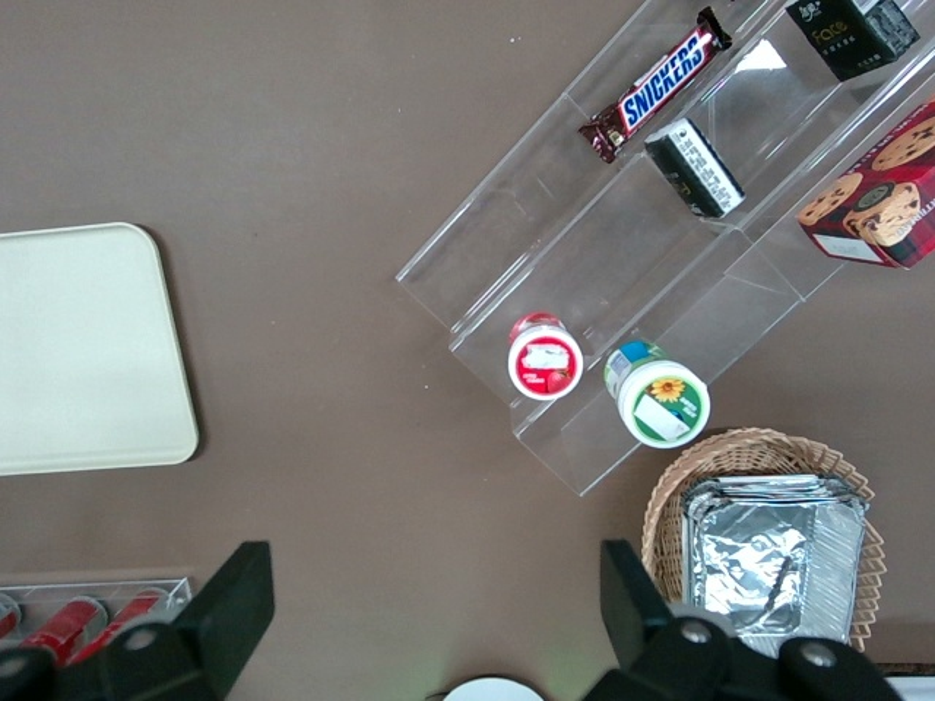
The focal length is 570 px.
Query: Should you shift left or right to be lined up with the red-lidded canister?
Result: right
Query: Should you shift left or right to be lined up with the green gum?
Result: right
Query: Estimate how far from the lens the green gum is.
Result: 0.35 m
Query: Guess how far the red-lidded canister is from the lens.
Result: 0.42 m
